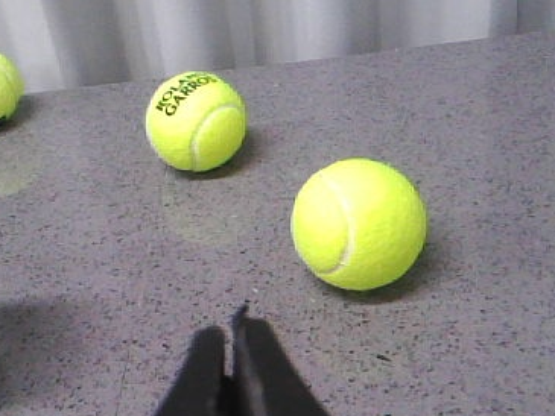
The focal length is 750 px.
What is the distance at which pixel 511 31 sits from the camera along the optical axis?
68.8cm

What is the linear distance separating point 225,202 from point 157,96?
0.282ft

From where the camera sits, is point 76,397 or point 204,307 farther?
point 204,307

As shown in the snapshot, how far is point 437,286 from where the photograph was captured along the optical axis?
395 mm

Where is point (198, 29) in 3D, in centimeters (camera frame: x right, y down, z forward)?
(-7.0, -15.9, 65.8)

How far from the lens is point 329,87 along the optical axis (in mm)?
606

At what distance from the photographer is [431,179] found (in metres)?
0.479

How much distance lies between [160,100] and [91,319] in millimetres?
158

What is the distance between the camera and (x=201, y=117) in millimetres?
474

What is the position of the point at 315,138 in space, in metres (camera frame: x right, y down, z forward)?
(0.027, -0.050, 0.538)

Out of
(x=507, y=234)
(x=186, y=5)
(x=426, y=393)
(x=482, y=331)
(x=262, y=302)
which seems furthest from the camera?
(x=186, y=5)

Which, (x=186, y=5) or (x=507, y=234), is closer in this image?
(x=507, y=234)

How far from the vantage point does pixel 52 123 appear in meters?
0.601

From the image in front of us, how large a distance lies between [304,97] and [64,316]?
27.9 cm

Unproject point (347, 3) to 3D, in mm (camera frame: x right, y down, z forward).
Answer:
(61, -178, 652)

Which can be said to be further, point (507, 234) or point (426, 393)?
point (507, 234)

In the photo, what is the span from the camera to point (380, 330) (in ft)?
1.220

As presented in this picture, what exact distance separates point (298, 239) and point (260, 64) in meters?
0.343

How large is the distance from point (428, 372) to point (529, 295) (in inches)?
2.93

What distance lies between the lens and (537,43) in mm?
635

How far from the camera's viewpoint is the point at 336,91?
599 millimetres

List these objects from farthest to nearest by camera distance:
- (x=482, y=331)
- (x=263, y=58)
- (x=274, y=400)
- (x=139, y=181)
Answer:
(x=263, y=58) → (x=139, y=181) → (x=482, y=331) → (x=274, y=400)
